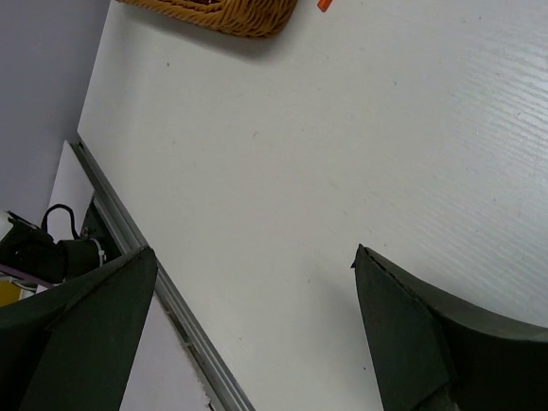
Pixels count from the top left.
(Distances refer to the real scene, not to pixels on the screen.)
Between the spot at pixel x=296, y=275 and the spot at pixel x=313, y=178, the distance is 81 mm.
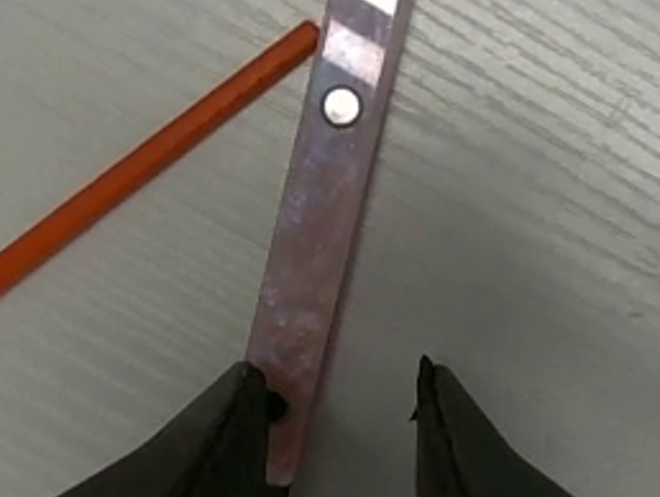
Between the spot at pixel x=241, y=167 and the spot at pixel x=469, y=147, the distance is 35 mm.
